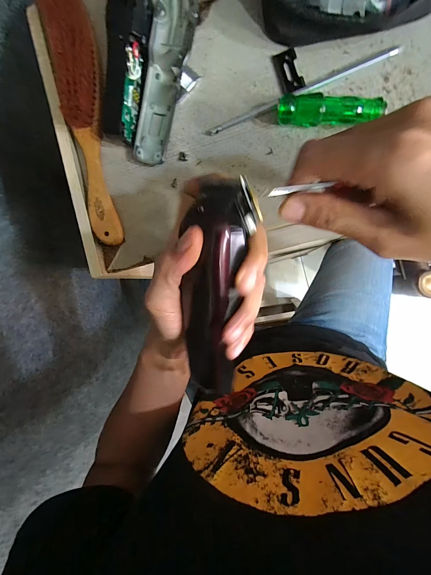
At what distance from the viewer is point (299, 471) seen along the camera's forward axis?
0.22 meters

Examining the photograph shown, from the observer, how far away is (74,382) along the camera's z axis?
1.817ft

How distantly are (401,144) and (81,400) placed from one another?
625 millimetres

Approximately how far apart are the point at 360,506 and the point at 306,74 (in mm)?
360

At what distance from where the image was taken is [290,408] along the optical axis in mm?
296

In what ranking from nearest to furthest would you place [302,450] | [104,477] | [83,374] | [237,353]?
[237,353] → [302,450] → [104,477] → [83,374]

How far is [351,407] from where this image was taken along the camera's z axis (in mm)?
278

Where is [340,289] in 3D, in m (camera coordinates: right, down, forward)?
(0.268, 0.005, 0.591)

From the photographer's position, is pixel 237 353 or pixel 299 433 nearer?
pixel 237 353

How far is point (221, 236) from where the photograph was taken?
18.1 centimetres

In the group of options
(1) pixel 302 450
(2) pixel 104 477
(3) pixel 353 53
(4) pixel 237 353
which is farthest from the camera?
(2) pixel 104 477

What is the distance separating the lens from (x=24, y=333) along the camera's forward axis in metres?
0.47

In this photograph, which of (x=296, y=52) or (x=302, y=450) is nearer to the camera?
(x=302, y=450)

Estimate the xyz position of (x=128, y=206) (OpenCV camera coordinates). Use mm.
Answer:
(-95, -89, 303)

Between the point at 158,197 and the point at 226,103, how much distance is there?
0.386ft

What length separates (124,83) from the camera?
0.849 ft

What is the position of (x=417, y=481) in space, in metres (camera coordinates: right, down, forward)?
(0.136, 0.131, 0.187)

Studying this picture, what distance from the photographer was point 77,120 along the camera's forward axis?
10.76 inches

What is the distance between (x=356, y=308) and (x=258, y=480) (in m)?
0.45

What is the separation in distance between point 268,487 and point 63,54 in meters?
0.42

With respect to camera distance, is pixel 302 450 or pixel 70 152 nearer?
pixel 302 450

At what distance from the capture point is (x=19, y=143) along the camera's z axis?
0.50 meters

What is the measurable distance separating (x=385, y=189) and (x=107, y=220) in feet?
0.82
